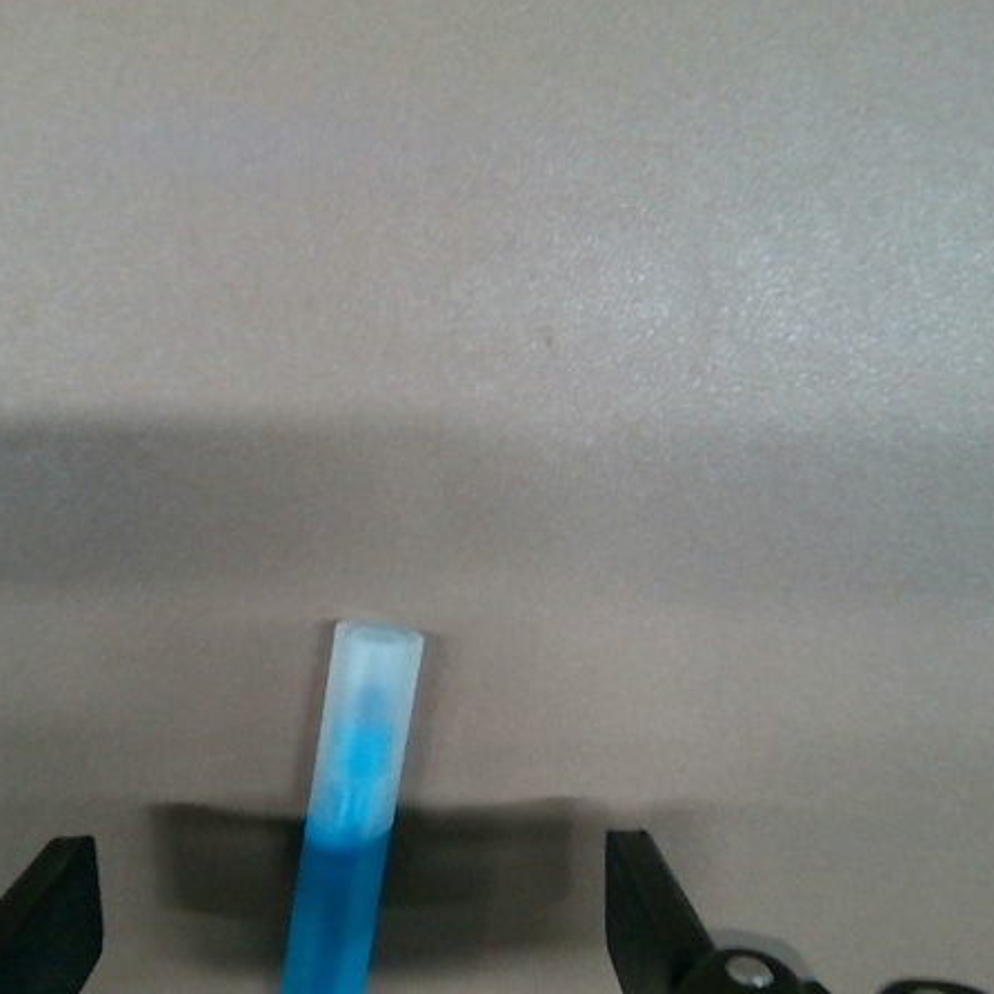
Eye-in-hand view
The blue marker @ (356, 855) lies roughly 1.6cm from the fingertips.
